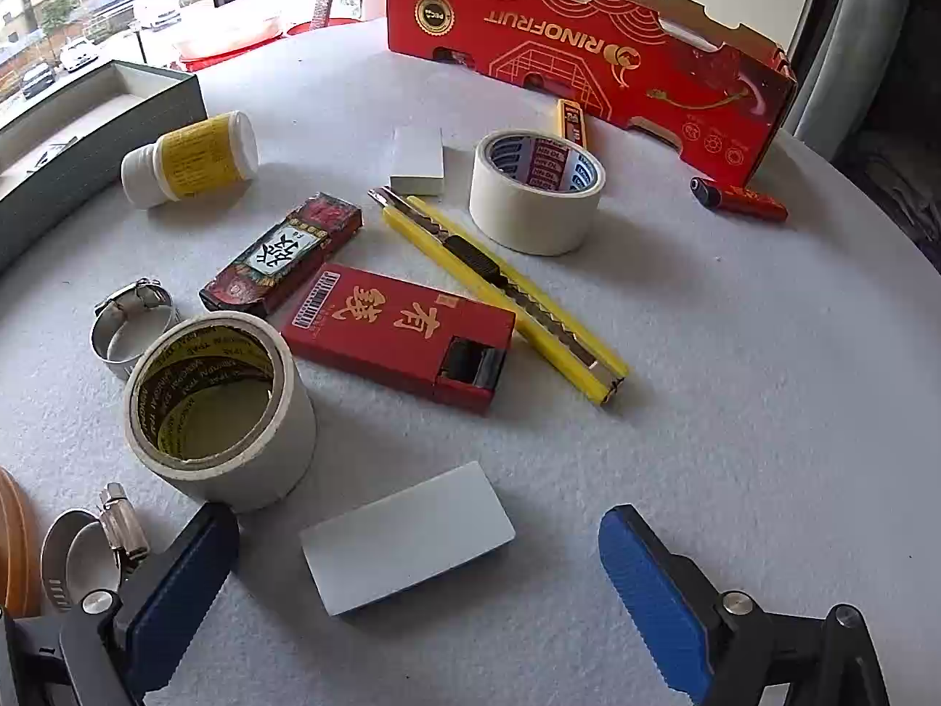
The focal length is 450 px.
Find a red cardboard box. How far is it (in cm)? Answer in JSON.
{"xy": [412, 338], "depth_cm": 13.1}
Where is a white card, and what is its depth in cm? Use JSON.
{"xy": [383, 548], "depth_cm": 10.4}
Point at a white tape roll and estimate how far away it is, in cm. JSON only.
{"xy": [516, 184], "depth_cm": 14.4}
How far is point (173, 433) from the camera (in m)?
0.116
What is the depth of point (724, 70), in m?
0.159
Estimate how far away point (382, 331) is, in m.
0.132
